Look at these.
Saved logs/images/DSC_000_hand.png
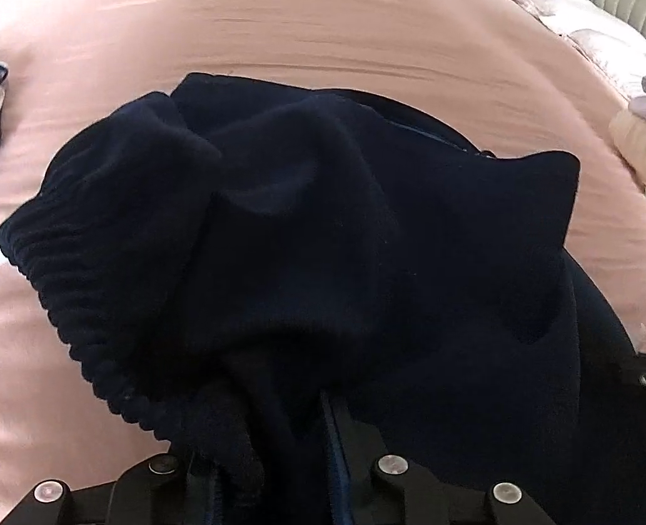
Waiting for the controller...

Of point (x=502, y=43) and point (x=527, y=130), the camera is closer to point (x=527, y=130).
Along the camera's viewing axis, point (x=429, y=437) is 14.6 cm out.
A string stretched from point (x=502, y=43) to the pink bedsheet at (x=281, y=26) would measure 27.3 cm.
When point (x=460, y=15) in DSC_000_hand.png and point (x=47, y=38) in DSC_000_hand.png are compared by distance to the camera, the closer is point (x=47, y=38) in DSC_000_hand.png.
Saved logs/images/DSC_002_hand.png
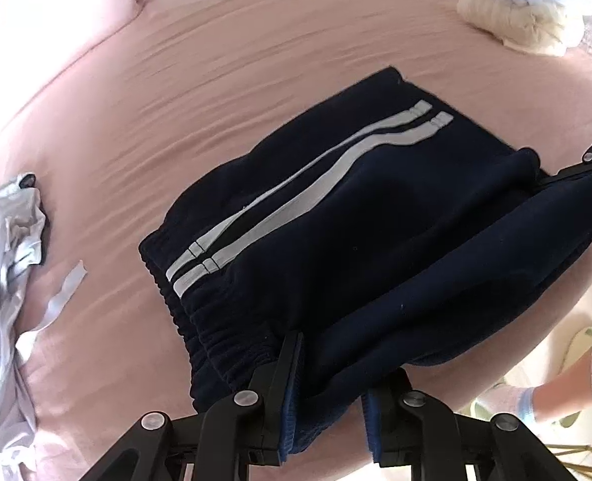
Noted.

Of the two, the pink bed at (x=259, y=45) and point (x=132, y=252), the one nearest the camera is point (x=132, y=252).
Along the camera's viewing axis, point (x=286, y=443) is 6.7 cm out.
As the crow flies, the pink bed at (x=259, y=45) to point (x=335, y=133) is 20.8 cm.
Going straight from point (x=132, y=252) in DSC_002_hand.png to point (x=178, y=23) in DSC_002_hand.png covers 44.9 cm.
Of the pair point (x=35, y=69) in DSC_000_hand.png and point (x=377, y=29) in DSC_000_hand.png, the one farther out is point (x=377, y=29) in DSC_000_hand.png.
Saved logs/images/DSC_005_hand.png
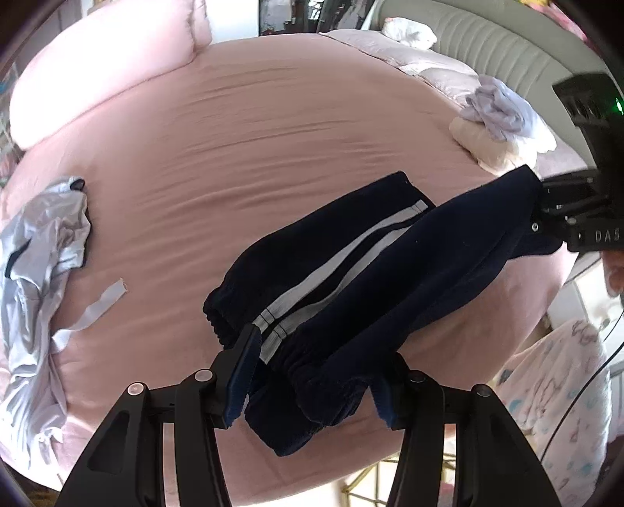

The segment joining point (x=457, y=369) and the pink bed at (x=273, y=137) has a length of 31.7 cm.
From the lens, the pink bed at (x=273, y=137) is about 26.9 cm away.
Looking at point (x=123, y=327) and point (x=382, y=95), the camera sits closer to point (x=123, y=327).
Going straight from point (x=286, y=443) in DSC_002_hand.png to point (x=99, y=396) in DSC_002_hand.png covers 17.9 cm.
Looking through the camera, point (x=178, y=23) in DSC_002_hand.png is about 41.7 cm away.
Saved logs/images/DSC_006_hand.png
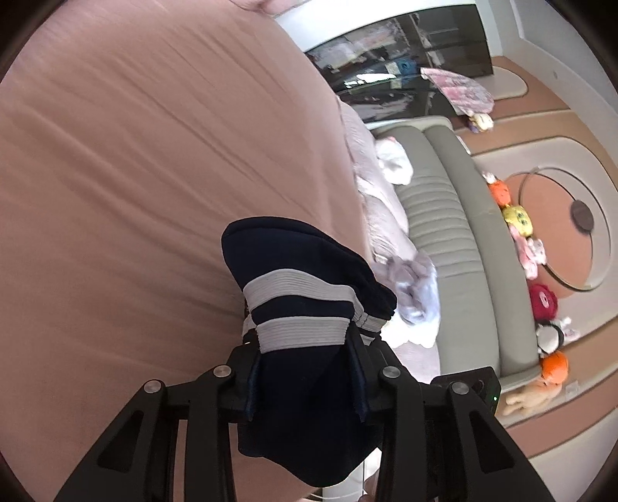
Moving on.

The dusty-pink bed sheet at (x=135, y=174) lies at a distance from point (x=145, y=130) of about 4.3 cm.
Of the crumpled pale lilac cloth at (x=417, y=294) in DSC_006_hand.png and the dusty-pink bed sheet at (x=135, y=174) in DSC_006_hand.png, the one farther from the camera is the crumpled pale lilac cloth.
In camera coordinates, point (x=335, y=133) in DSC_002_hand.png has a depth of 18.7 cm.
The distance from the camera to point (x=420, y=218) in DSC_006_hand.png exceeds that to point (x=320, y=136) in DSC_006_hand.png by 41.6 cm.
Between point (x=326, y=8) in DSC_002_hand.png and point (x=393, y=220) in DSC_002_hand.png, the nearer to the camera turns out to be point (x=393, y=220) in DSC_002_hand.png.
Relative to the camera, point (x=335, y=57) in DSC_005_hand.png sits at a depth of 47.9 cm.
